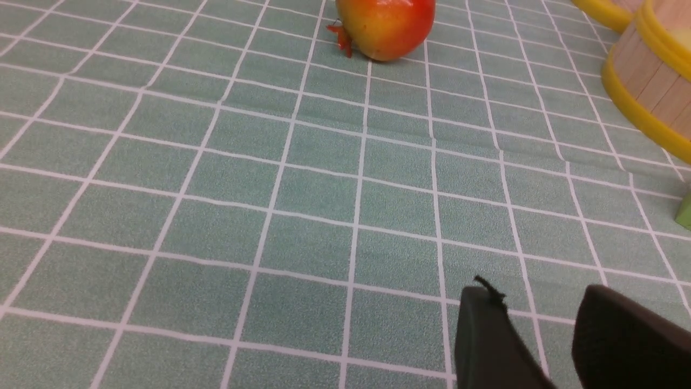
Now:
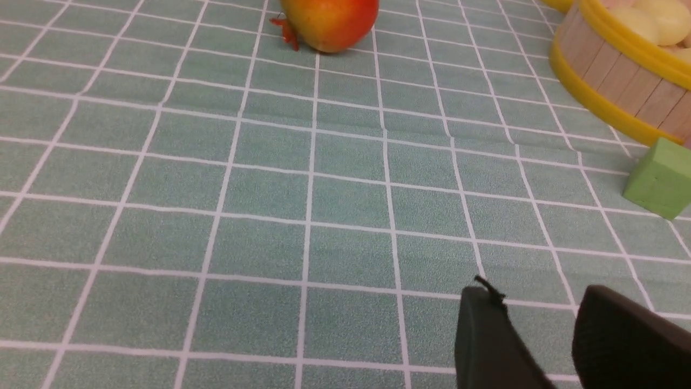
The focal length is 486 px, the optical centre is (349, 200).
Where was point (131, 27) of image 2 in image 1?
[194, 27]
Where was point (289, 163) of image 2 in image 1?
[339, 166]
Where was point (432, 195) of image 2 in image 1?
[479, 206]
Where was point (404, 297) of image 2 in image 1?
[448, 306]
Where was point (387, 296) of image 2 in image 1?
[431, 304]
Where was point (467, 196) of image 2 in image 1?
[515, 210]
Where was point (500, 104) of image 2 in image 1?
[551, 120]
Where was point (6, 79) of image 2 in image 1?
[77, 70]
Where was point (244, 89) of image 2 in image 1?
[298, 93]
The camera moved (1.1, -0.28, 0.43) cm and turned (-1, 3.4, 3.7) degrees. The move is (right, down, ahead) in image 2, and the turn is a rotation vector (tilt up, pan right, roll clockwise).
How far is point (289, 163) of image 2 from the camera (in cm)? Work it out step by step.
Same point in image 1: (339, 166)
Lens distortion: small
With the camera's turn undone = (339, 166) rotated by (1, -3.4, -3.7) degrees = (308, 159)
Shift in x = 308 - 289 = 19 px
Pixels from centre = 308 - 349 = -41 px
Depth = (focal length * move right - pixels from centre * move ahead) / shift = (486 * 1.1 - (-41) * 0.43) / 19 = (534.6 - (-17.63)) / 19 = 552.23 / 19 = 29.1 cm
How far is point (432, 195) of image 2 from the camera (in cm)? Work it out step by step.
Same point in image 1: (479, 206)
Lens distortion: small
With the camera's turn undone = (479, 206) rotated by (1, -3.4, -3.7) degrees = (448, 190)
Shift in x = 448 - 432 = 16 px
Pixels from centre = 448 - 349 = 99 px
Depth = (focal length * move right - pixels from centre * move ahead) / shift = (486 * 1.1 - 99 * 0.43) / 16 = (534.6 - 42.57) / 16 = 492.03 / 16 = 30.8 cm
